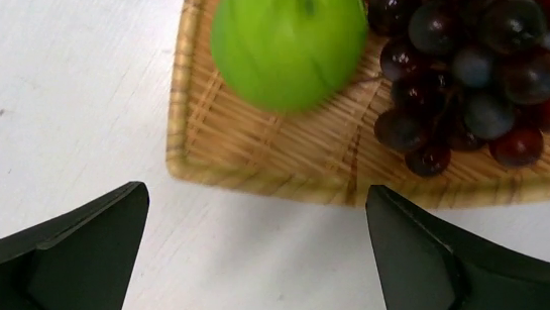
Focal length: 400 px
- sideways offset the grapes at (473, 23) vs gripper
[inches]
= right by 3.1
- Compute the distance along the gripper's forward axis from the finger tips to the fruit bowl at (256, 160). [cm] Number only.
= 4.8
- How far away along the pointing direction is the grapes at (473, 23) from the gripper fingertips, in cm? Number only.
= 4.3
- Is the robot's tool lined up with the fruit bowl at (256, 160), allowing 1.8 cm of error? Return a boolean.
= false
